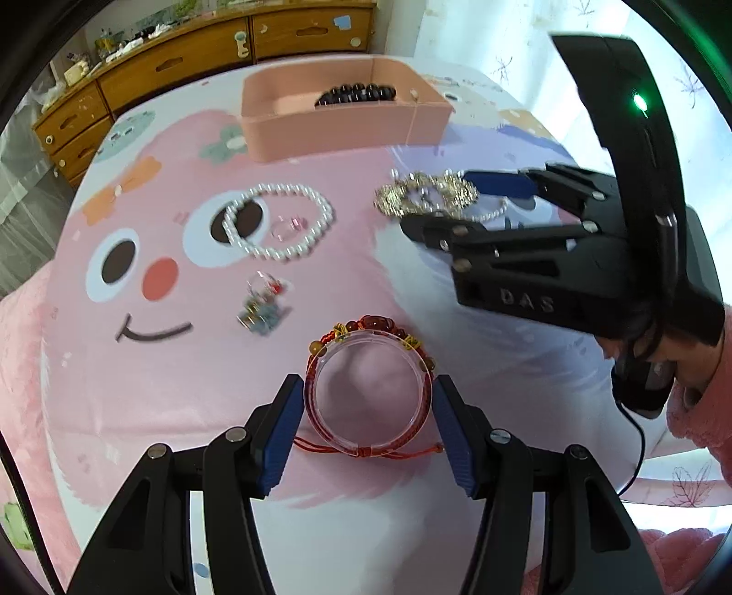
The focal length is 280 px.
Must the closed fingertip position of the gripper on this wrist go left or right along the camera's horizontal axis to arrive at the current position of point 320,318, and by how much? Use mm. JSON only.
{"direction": "left", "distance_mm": 25}

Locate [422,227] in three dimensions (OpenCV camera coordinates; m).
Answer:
(0.032, -0.046, 0.148)

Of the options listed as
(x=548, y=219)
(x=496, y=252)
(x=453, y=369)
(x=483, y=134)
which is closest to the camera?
(x=496, y=252)

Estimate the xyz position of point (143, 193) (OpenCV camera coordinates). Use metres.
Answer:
(-0.207, -0.109, 0.186)

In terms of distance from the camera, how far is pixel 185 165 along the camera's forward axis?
0.655ft

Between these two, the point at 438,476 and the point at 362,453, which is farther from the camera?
the point at 438,476

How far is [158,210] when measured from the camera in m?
0.18

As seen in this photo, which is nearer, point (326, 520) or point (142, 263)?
point (326, 520)

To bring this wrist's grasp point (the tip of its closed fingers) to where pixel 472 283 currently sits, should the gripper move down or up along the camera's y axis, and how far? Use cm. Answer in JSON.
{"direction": "up", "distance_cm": 4.5}

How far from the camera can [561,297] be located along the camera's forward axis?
80 millimetres

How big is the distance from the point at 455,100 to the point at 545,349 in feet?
1.07

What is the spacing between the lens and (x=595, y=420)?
15.5 centimetres

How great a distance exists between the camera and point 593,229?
8.8 centimetres

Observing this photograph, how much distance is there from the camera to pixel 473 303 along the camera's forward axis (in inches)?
4.23

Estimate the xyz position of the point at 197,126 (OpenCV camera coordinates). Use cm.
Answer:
(-18.6, -20.6, 22.4)

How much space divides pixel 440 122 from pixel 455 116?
0.10m

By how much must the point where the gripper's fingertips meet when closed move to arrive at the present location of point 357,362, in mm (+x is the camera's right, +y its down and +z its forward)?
(-4, -6, 25)

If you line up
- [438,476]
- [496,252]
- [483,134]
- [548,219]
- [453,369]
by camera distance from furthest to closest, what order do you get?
[483,134], [548,219], [453,369], [438,476], [496,252]

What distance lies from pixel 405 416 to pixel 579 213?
159 millimetres

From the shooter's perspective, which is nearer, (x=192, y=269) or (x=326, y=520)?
(x=326, y=520)

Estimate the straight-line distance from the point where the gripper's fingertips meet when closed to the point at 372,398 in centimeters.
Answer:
2.4

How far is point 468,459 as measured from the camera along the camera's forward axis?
0.07m

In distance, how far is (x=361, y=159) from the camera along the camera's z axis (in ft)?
0.70

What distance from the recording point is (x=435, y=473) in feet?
0.45

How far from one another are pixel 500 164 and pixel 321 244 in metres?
0.21

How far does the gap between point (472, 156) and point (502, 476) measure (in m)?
0.28

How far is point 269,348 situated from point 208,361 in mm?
39
